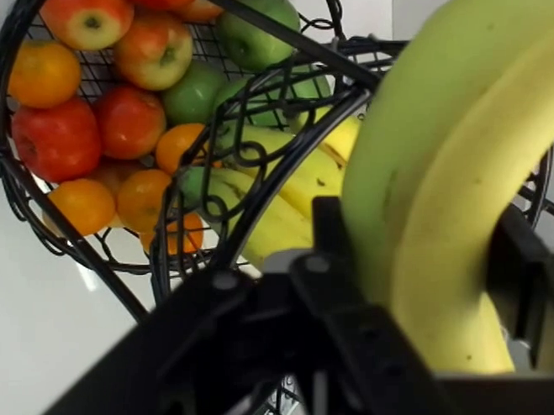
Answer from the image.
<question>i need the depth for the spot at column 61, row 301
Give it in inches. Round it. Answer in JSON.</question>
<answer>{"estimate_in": 25}</answer>
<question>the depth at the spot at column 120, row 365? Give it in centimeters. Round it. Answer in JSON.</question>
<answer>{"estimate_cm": 10}</answer>
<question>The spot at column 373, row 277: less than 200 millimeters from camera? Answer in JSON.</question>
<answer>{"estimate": true}</answer>
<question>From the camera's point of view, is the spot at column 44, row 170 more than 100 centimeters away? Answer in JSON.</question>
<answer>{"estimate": false}</answer>
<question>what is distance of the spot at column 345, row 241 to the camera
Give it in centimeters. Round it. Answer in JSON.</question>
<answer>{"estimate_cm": 14}</answer>
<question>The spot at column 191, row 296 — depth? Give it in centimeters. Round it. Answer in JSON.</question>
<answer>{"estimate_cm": 12}</answer>
